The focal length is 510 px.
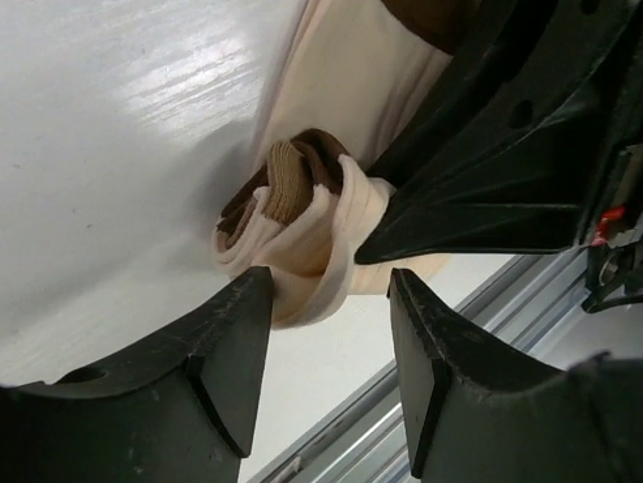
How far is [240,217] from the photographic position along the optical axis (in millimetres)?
173

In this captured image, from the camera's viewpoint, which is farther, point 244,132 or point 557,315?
point 557,315

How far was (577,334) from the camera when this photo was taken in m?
0.429

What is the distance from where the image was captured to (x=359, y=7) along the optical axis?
0.174m

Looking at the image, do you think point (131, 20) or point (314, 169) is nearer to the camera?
point (131, 20)

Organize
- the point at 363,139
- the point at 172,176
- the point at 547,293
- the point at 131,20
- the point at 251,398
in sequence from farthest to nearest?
1. the point at 547,293
2. the point at 363,139
3. the point at 172,176
4. the point at 131,20
5. the point at 251,398

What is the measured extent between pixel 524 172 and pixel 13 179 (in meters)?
0.148

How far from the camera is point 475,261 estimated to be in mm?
290

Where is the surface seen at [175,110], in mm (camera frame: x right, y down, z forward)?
(-44, -40, 156)

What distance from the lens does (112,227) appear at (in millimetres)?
160

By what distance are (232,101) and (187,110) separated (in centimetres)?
1.6

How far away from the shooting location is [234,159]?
0.573 ft

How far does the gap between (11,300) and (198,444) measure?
0.104 meters

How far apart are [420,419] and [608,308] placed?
0.414 m

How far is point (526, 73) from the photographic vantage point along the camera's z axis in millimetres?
135

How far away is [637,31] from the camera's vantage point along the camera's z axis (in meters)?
0.113

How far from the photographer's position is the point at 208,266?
186mm

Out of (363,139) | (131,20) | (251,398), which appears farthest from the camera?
(363,139)

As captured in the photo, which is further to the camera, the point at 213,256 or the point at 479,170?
the point at 213,256

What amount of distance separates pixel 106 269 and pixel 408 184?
101 millimetres

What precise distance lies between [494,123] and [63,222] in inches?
5.07

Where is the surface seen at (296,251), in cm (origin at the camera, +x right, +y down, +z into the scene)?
(-0.8, 0.3, 16.4)

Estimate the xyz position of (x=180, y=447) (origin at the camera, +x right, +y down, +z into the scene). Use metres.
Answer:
(-0.018, 0.027, 0.069)
